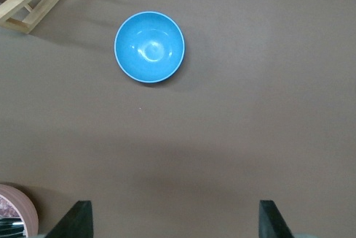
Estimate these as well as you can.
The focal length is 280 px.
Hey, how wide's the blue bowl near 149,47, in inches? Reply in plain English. Around 5.3 in, I'd say.
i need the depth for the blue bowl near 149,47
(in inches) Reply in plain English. The depth is 22.5 in.
